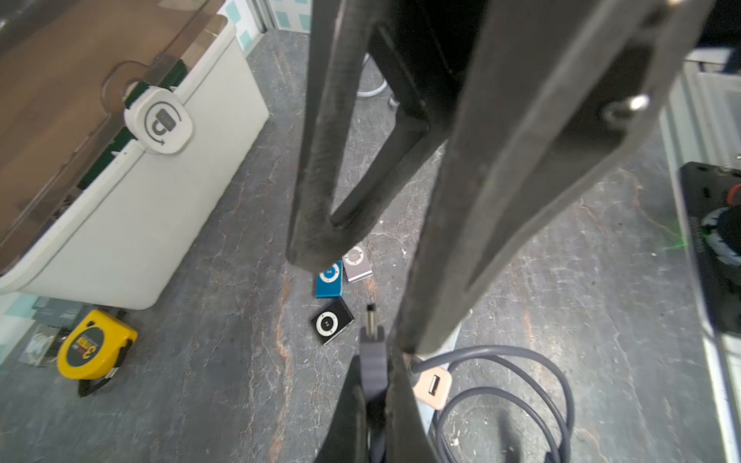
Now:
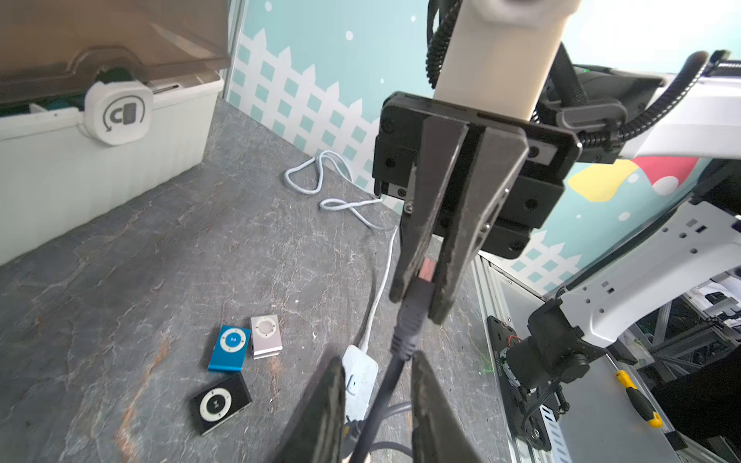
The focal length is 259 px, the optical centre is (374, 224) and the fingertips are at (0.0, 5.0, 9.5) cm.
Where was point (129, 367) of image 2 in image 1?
[270, 302]
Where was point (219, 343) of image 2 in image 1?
[319, 276]
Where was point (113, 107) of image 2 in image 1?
[149, 124]
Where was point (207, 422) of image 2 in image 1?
[324, 336]
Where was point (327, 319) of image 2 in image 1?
[415, 232]
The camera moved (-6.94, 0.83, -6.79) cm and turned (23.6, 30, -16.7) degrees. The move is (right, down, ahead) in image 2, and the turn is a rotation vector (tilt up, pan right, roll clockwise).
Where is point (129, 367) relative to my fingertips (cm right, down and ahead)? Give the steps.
Match in image 1: (270, 302)
Lens distortion: small
With the camera's turn undone = (270, 302) rotated by (-23.6, -30, 16.7) degrees = (-118, 449)
Disparity in x = -118 − 129 = -247 px
Pixels from centre = -118 − 374 = -492 px
Depth = (focal length × move right − pixels from centre × move ahead) ÷ disparity = (259 × (-6.94) − (-492) × (-6.79)) ÷ (-247) = (-1797.46 − 3340.68) ÷ (-247) = -5138.14 ÷ (-247) = 20.8 cm
Right of the camera ≈ -19.7 cm
Down from the camera ≈ 10.8 cm
Offset = (right, down, depth) − fingertips = (-19.7, 10.8, 20.8) − (0.0, 5.0, 9.5) = (-19.7, 5.8, 11.3) cm
Would the fingertips close on that exact spot? no
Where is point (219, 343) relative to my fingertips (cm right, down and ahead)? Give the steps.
Match in image 1: (319, 276)
Lens distortion: small
With the camera's turn undone = (319, 276) rotated by (-23.6, -30, 16.7) degrees = (57, 395)
Disparity in x = 57 − 219 = -162 px
Pixels from centre = 57 − 374 = -317 px
Depth = (focal length × move right − pixels from centre × move ahead) ÷ disparity = (259 × (-6.94) − (-317) × (-6.79)) ÷ (-162) = (-1797.46 − 2152.43) ÷ (-162) = -3949.89 ÷ (-162) = 24.4 cm
Right of the camera ≈ -14.6 cm
Down from the camera ≈ 10.5 cm
Offset = (right, down, depth) − fingertips = (-14.6, 10.5, 24.4) − (0.0, 5.0, 9.5) = (-14.6, 5.5, 14.9) cm
Would the fingertips close on that exact spot? no
